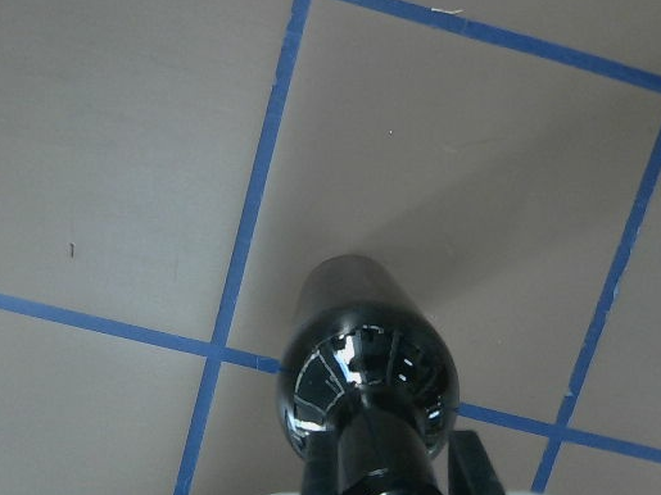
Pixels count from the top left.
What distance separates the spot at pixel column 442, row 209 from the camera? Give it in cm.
I'd say 37.7 centimeters.

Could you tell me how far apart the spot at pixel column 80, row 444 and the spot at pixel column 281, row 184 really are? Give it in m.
Around 0.224 meters, point to point.

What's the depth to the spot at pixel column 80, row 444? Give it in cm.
40.5 centimeters from the camera.

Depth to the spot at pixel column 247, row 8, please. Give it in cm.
Looks like 35.5 centimeters.

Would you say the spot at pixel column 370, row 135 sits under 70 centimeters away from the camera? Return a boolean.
True

